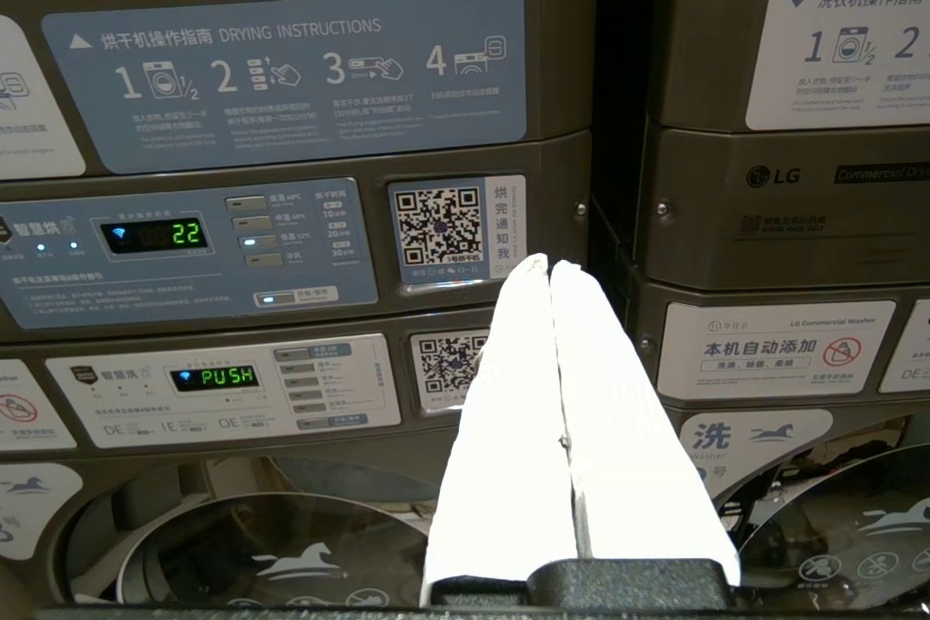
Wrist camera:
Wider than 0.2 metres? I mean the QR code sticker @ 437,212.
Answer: no
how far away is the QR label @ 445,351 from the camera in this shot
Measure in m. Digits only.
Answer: 0.497
